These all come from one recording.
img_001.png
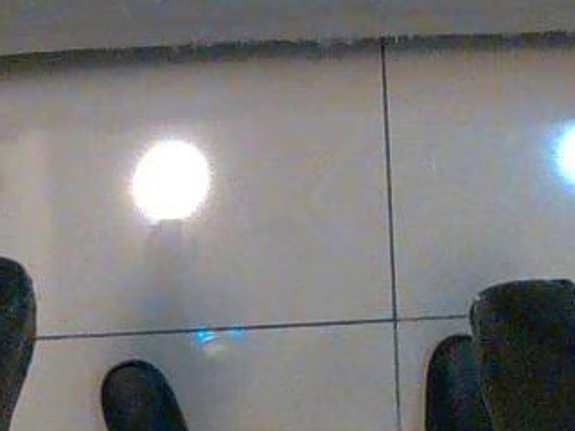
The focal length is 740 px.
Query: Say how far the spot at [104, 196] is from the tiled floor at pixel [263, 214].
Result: ~14.5 cm
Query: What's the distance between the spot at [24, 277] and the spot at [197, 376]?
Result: ~59.2 cm
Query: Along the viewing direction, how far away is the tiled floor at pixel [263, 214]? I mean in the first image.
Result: ~67.9 cm
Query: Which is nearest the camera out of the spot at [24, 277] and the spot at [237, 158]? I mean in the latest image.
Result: the spot at [24, 277]
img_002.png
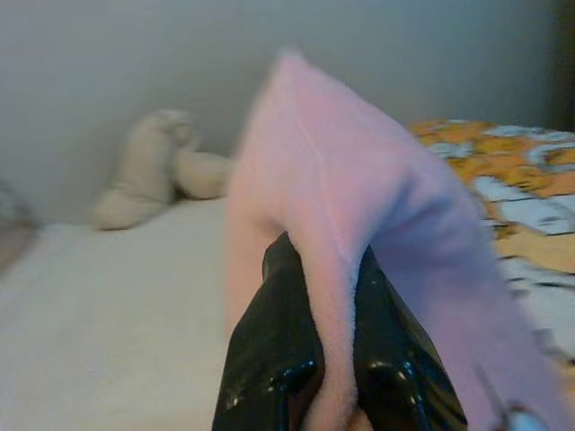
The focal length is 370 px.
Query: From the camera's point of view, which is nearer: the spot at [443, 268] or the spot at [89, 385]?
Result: the spot at [443, 268]
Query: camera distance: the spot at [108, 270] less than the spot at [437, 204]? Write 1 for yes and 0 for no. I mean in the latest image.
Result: 0
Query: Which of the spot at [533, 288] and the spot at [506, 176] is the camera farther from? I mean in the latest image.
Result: the spot at [506, 176]
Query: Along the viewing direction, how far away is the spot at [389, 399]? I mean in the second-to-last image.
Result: ~69.9 cm
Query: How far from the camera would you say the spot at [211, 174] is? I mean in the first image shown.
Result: ~67.1 cm
